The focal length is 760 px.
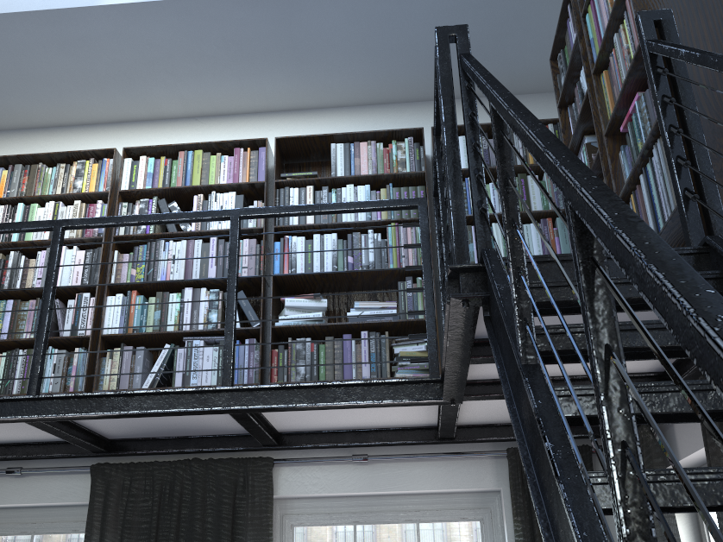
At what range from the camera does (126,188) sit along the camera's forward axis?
4342 millimetres

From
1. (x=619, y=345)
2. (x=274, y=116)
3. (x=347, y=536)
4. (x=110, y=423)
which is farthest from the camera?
(x=274, y=116)

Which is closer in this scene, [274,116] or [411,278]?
[411,278]

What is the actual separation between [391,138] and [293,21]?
86cm

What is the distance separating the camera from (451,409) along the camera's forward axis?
3.25 m

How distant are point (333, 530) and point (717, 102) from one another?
275 centimetres

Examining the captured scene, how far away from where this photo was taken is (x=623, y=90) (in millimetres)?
2604

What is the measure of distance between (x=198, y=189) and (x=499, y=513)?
93.2 inches

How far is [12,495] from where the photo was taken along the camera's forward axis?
3989 millimetres

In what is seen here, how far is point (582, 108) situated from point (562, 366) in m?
2.34

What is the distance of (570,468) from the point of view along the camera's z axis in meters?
1.10

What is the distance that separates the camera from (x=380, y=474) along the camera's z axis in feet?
12.8

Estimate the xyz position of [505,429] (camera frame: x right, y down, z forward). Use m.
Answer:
(0.72, 0.79, 3.88)

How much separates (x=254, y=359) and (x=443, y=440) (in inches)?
40.7

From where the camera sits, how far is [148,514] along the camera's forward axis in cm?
382

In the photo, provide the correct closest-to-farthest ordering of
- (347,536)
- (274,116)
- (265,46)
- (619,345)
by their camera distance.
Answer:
(619,345)
(347,536)
(265,46)
(274,116)

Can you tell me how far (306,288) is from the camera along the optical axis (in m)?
4.22

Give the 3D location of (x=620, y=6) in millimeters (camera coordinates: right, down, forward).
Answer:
(900, -918, 2630)

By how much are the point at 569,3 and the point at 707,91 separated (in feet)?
4.20

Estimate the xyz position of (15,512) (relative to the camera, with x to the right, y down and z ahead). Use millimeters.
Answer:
(-1830, 1275, 4082)

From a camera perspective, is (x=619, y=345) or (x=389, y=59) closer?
(x=619, y=345)

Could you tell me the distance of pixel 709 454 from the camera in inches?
98.8

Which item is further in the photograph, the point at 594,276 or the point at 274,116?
the point at 274,116
